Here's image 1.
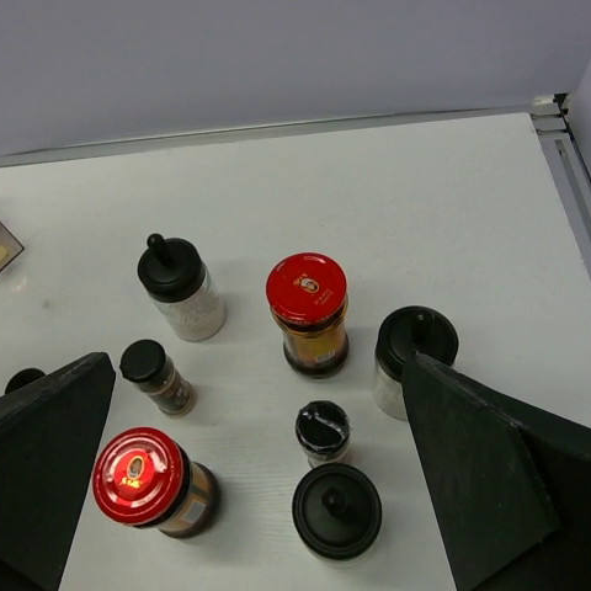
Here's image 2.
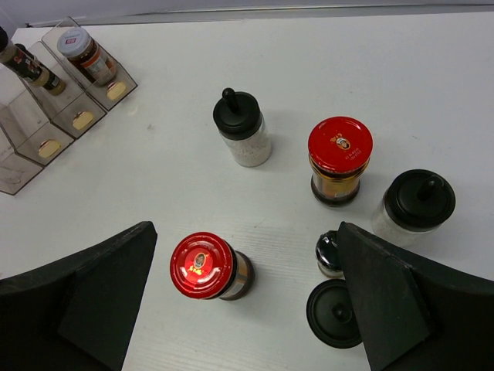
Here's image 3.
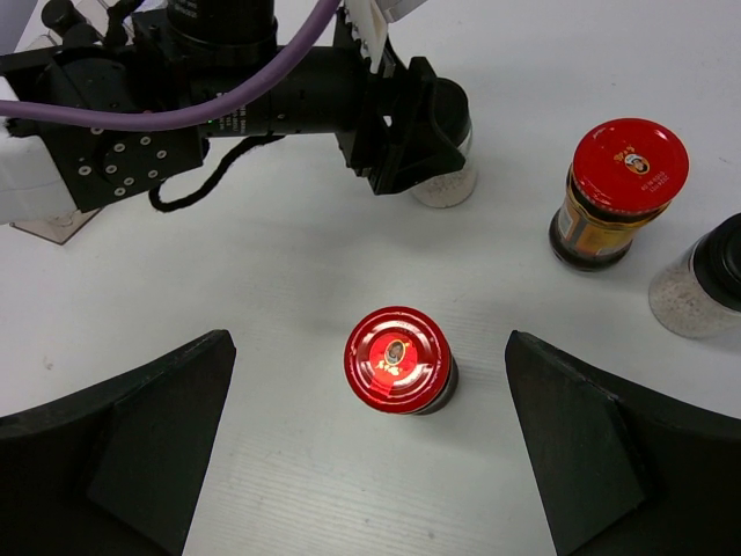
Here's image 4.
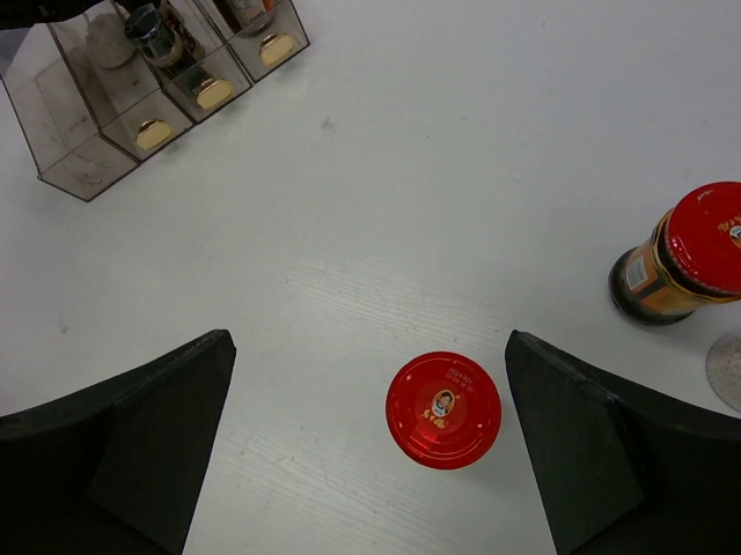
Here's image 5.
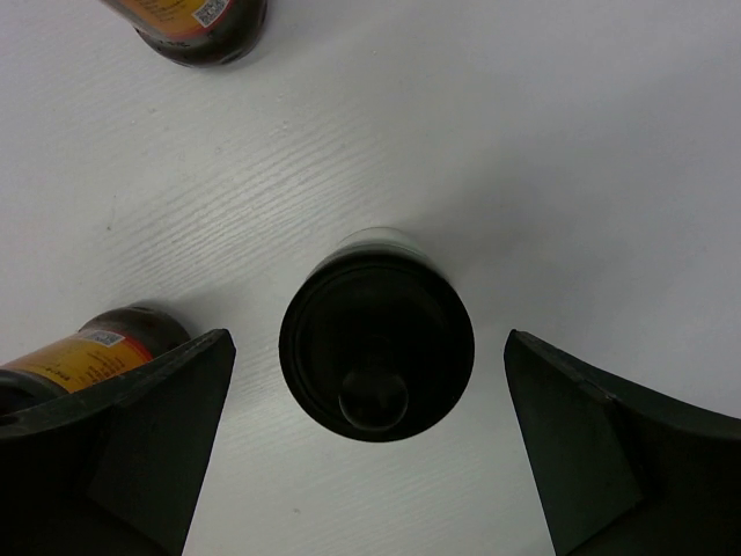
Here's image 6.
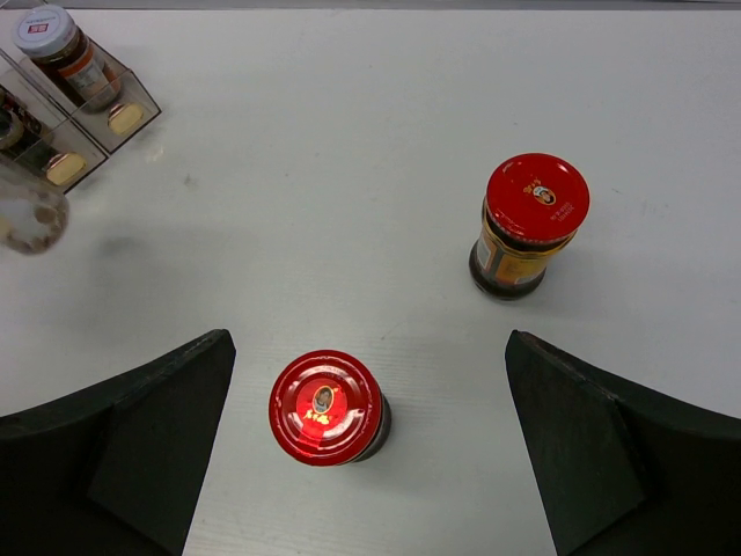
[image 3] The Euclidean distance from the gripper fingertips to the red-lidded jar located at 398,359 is 132 millimetres.
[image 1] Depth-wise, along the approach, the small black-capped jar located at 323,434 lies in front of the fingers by 75 millimetres.
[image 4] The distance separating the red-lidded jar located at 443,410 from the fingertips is 129 millimetres.
